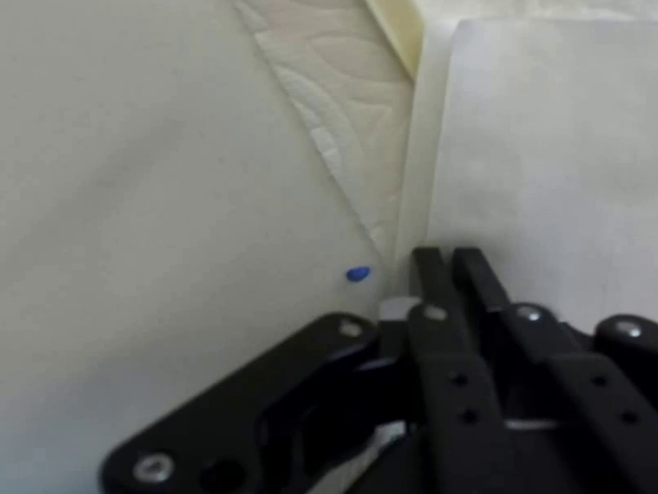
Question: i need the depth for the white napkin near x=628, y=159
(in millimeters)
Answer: 159 millimeters

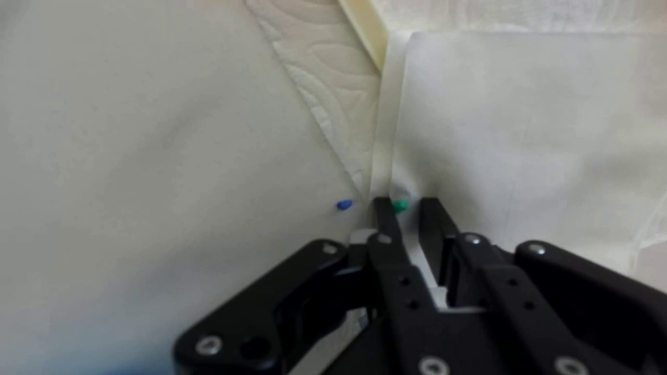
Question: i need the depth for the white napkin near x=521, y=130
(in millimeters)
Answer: 155 millimeters

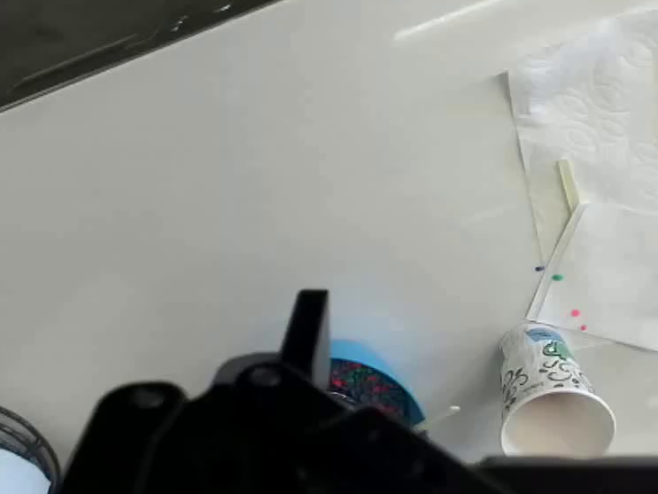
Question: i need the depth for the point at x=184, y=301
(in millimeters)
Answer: 592 millimeters

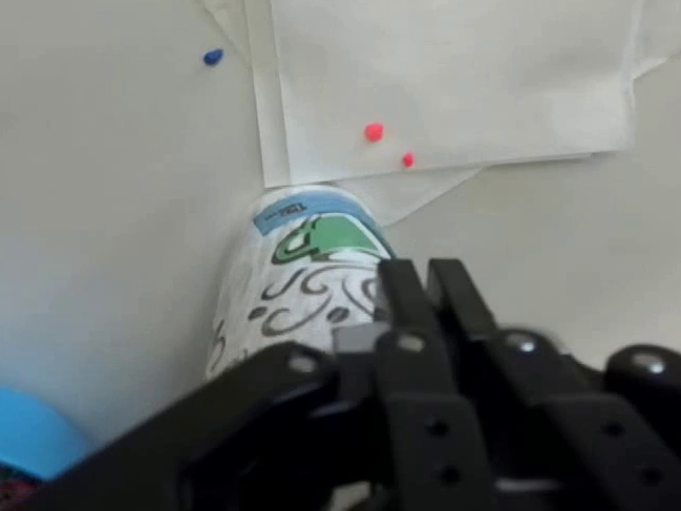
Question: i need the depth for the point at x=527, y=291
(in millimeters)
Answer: 331 millimeters

